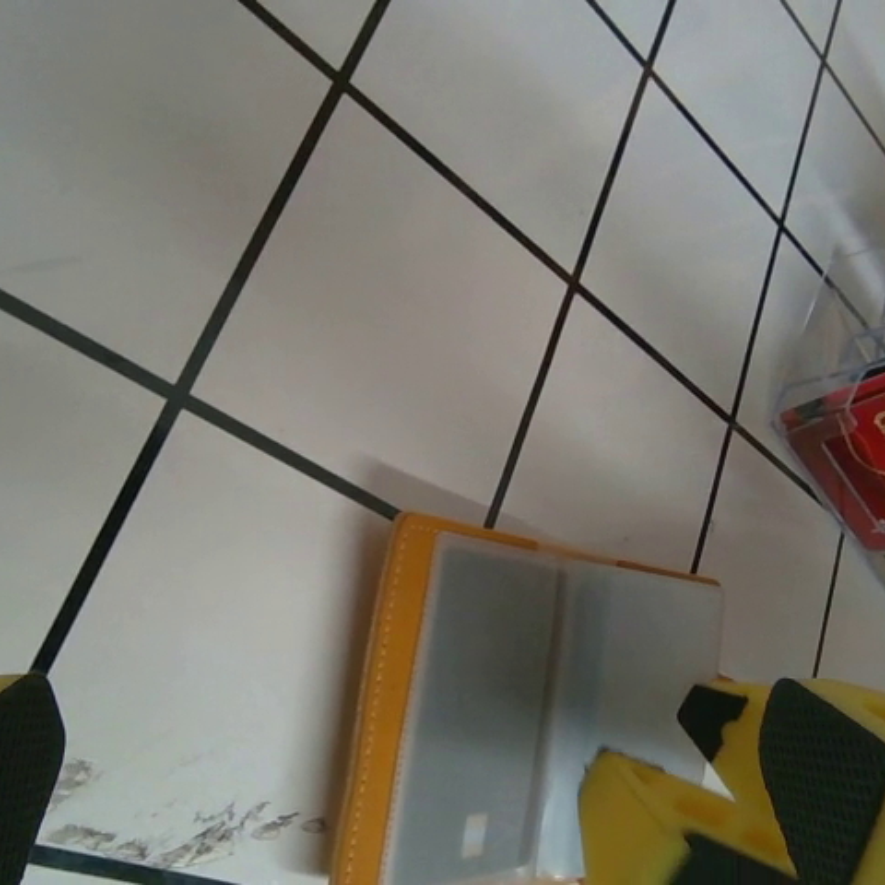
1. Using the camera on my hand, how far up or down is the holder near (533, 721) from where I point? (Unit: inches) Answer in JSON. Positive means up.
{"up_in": -3.7}
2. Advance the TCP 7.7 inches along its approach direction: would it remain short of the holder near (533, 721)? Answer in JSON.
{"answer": false}
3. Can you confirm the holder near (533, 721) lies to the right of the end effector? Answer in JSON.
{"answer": true}
